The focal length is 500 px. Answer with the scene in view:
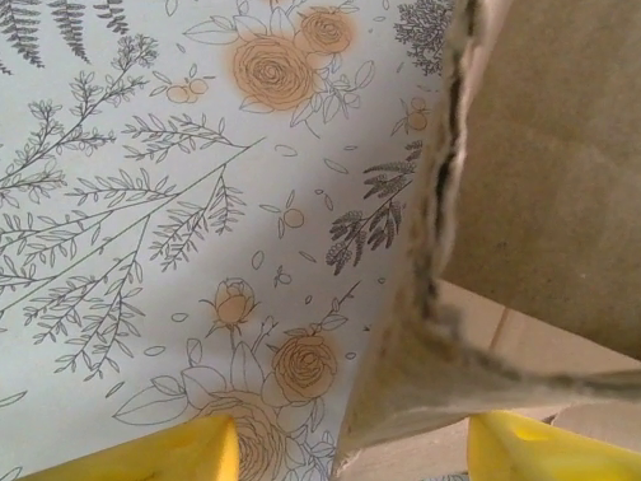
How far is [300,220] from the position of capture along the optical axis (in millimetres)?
225

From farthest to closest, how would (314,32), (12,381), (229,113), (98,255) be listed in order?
(314,32) → (229,113) → (98,255) → (12,381)

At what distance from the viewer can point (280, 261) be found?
216mm

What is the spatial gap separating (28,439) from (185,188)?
10.9cm

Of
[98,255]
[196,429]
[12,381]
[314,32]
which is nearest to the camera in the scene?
[196,429]

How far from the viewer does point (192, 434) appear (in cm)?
8.3

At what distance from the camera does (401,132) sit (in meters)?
0.255

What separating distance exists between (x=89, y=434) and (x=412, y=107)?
8.26 inches

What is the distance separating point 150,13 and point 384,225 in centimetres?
15.0

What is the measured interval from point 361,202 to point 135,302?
4.28 inches

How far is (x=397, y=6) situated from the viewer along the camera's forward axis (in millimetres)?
285

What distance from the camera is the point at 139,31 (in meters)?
0.236

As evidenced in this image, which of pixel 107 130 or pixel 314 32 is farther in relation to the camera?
pixel 314 32

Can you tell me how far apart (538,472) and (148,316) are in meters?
0.162

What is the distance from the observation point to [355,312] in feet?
0.711

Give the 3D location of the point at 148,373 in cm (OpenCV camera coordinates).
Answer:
(-6.5, 5.0, 18.8)

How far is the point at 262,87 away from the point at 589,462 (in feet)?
0.706

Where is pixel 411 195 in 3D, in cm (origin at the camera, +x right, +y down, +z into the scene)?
(4.5, -2.2, 24.5)

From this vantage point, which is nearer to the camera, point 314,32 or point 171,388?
point 171,388

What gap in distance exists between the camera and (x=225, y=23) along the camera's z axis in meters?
0.250

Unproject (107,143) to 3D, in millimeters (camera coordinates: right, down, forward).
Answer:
(-90, -41, 214)

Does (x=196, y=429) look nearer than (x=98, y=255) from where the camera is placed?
Yes

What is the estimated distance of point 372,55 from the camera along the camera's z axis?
26.8cm
